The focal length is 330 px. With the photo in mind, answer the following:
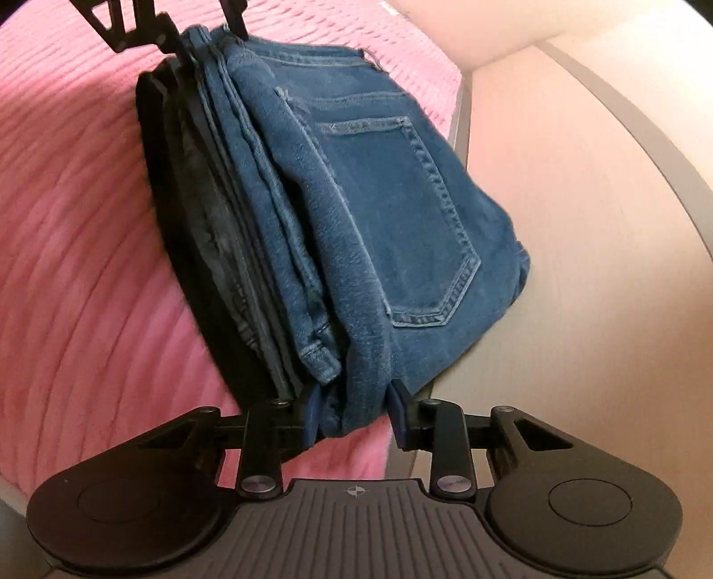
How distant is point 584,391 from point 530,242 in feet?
0.67

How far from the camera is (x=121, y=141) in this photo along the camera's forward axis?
0.17m

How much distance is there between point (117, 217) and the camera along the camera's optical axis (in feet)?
0.54

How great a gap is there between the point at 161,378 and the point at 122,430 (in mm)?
38

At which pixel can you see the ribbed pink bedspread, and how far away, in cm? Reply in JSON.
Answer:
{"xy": [76, 223], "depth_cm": 14.5}

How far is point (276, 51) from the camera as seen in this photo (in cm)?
20.8

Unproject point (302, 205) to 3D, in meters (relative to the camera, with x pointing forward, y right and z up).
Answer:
(0.124, -0.018, 0.038)

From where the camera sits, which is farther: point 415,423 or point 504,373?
point 504,373

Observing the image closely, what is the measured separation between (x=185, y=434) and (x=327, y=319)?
0.241 ft

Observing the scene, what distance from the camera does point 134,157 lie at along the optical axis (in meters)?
0.18

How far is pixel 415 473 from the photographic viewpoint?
237 millimetres

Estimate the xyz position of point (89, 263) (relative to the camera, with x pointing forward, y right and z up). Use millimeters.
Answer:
(147, -149, 23)

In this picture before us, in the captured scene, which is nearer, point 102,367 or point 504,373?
point 102,367

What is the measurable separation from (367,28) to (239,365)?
762 millimetres

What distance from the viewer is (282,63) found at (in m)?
0.20

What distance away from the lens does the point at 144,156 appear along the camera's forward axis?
0.18m

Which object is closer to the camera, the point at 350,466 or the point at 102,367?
the point at 102,367

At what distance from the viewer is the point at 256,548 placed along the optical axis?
0.129ft
